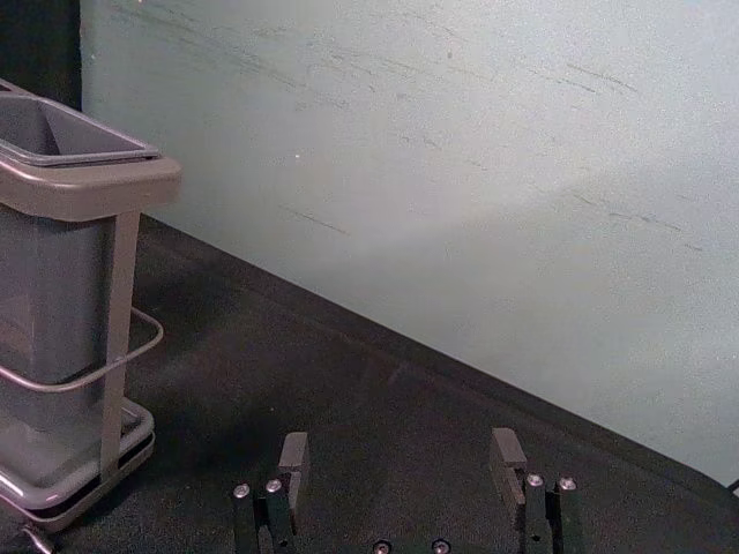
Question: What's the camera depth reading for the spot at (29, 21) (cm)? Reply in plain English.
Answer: Measured from the camera, the spot at (29, 21) is 70.2 centimeters away.

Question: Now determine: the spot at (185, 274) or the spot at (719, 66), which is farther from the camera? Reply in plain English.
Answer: When the spot at (185, 274) and the spot at (719, 66) are compared by camera distance, the farther is the spot at (719, 66).

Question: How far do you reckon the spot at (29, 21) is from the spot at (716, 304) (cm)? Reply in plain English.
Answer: The estimated distance from the spot at (716, 304) to the spot at (29, 21) is 109.2 centimeters.

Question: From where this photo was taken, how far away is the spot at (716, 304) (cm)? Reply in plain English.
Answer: The camera depth at the spot at (716, 304) is 61.0 centimeters.

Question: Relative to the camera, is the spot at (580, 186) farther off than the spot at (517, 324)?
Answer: Nope

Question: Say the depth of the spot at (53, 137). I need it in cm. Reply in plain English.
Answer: Judging by eye, the spot at (53, 137) is 18.6 centimeters from the camera.

